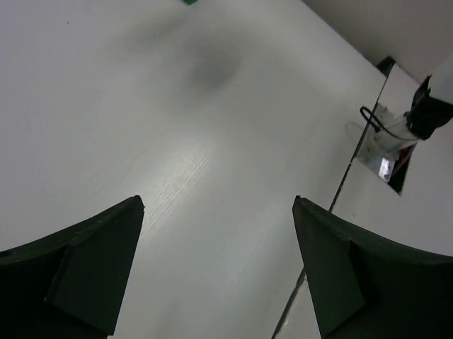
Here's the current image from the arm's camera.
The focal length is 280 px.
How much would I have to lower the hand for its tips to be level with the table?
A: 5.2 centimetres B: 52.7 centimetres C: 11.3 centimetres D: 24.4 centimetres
D
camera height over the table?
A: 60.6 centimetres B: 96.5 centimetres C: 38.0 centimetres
C
